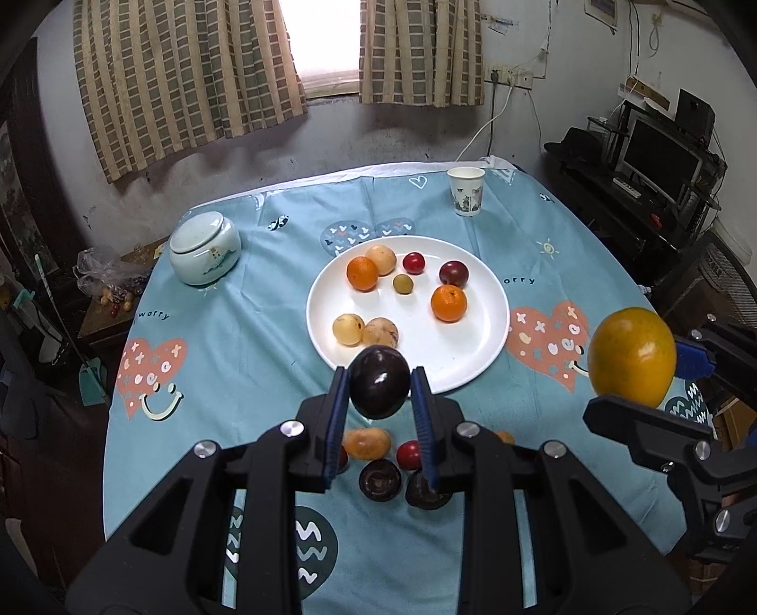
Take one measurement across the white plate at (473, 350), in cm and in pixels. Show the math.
True size ≈ 25.4 cm
Edges: (312, 284), (508, 333)
Size in the image = √((508 − 312)² + (333 − 284)²) = 202 px
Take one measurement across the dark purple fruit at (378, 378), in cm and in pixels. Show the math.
True size ≈ 3.2 cm
Edges: (377, 345), (381, 419)
Size in the image = √((381 − 377)² + (419 − 345)²) = 74 px
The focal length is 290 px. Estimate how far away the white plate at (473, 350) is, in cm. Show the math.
Depth = focal length × true size ÷ size in the image = 290 × 25.4 ÷ 202 = 36.5 cm
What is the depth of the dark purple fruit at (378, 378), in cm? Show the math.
Depth = focal length × true size ÷ size in the image = 290 × 3.2 ÷ 74 = 12.5 cm
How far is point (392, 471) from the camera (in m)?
0.239
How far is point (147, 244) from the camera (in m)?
1.037
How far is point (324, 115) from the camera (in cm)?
90.5
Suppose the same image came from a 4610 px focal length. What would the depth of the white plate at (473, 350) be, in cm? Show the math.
Depth = focal length × true size ÷ size in the image = 4610 × 25.4 ÷ 202 = 579.7 cm
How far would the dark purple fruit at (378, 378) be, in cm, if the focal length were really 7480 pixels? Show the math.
Depth = focal length × true size ÷ size in the image = 7480 × 3.2 ÷ 74 = 323.5 cm
